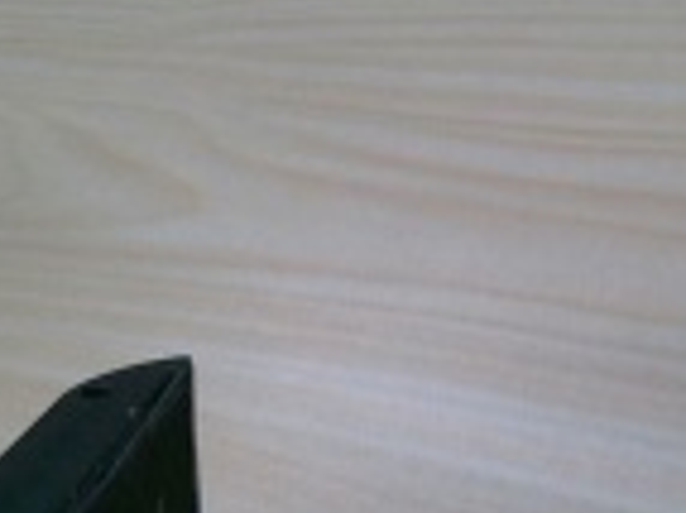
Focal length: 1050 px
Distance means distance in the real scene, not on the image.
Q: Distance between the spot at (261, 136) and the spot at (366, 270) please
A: The distance is about 5.7cm.
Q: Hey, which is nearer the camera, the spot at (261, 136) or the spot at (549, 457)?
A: That's the spot at (549, 457).
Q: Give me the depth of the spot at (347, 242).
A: Depth: 21.5cm.
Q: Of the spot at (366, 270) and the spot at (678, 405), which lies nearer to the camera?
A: The spot at (678, 405), by the look of it.
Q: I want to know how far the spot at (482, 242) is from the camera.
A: 20.0cm from the camera.
